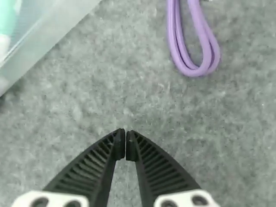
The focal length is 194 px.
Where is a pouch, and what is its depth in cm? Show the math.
Location: (42, 25)
Opposite edges: (18, 14), (50, 48)
Span in pixels = sqrt((50 - 18)^2 + (48 - 14)^2) = 47 px
Physical span: about 3.6 cm
Depth = focal length * physical span / span in pixels = 194 * 3.6 / 47 = 14.9 cm
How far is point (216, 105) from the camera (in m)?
0.134
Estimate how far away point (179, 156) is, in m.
0.131
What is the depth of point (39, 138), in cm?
13.6
